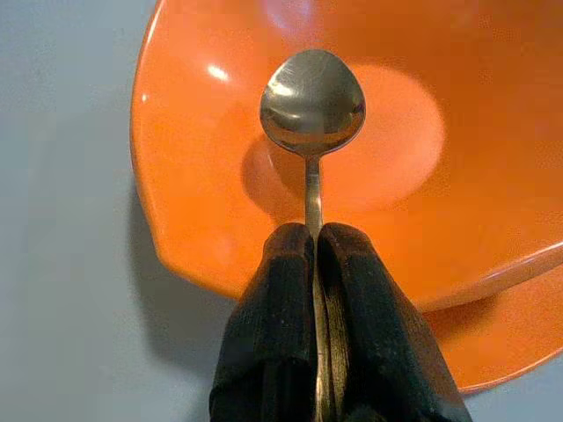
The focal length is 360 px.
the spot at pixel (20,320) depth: 0.17 metres.
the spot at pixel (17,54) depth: 0.25 metres.
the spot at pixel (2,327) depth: 0.17 metres.
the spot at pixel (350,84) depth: 0.14 metres.
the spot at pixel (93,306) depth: 0.17 metres.
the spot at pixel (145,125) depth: 0.13 metres.
